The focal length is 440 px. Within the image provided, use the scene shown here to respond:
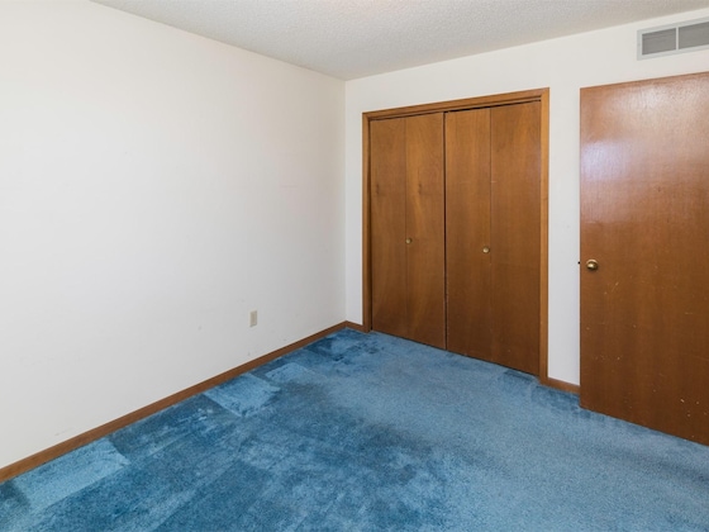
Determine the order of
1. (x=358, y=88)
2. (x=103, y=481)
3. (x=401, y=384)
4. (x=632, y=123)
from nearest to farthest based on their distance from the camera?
(x=103, y=481)
(x=632, y=123)
(x=401, y=384)
(x=358, y=88)

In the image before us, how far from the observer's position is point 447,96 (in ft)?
11.3

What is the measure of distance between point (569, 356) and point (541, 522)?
4.72 ft

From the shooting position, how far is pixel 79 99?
89.3 inches

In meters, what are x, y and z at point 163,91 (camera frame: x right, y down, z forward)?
(-1.15, -1.05, 2.65)

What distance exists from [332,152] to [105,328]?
7.87ft

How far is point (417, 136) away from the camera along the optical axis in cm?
370

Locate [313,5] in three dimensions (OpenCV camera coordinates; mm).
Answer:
(-219, -1384, 2341)

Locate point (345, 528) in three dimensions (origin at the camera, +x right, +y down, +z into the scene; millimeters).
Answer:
(-39, 1067, 1789)

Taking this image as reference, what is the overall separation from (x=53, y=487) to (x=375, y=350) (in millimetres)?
2382

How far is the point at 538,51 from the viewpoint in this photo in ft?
9.76

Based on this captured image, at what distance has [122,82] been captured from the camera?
2.44 meters

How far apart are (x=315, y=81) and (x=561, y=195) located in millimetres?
2185

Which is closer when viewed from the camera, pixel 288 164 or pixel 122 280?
pixel 122 280

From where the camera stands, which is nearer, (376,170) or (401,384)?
(401,384)

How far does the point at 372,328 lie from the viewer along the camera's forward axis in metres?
4.27

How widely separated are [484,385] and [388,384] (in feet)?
2.22

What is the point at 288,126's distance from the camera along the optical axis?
11.5 ft

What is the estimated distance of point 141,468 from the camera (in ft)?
7.15

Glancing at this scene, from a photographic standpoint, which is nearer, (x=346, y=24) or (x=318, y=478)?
(x=318, y=478)

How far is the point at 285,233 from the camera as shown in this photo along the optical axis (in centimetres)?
359

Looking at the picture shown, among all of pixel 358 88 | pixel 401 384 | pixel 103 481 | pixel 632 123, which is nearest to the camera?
pixel 103 481

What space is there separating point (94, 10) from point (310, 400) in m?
2.54
